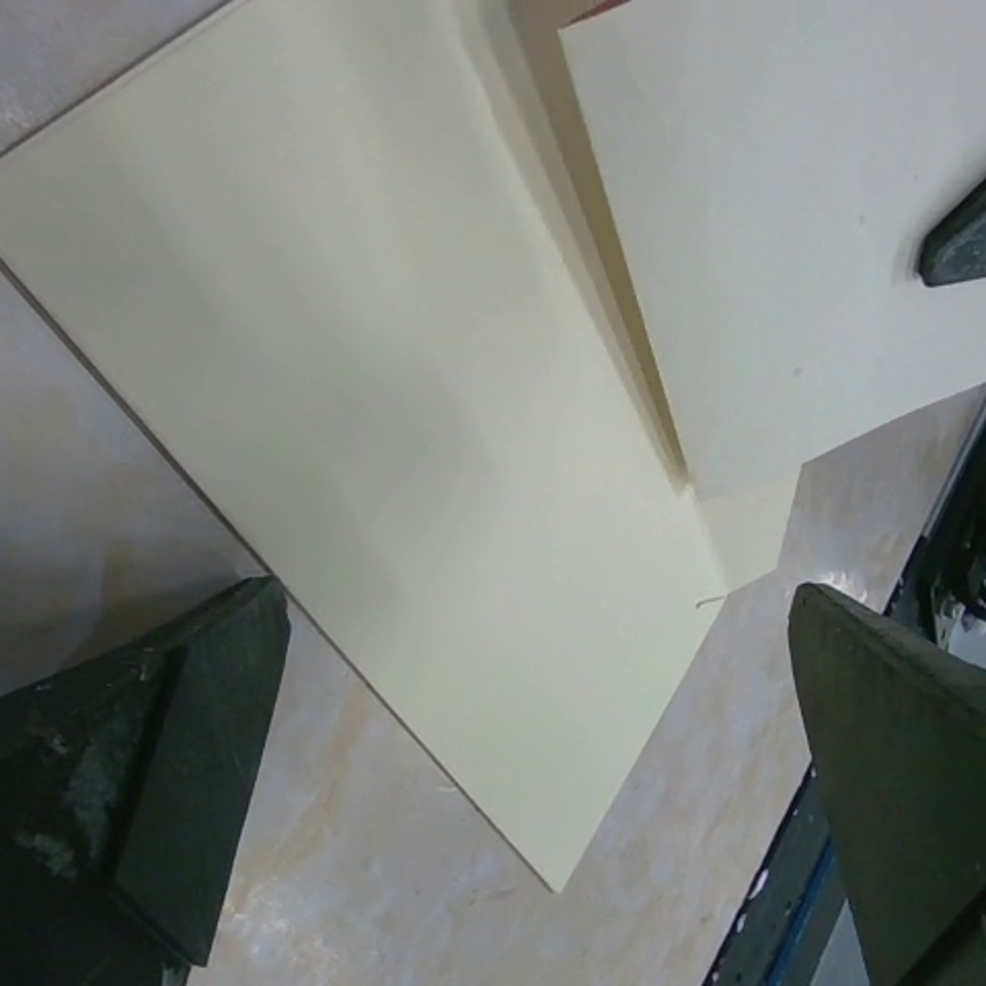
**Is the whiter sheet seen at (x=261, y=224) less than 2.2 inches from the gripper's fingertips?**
No.

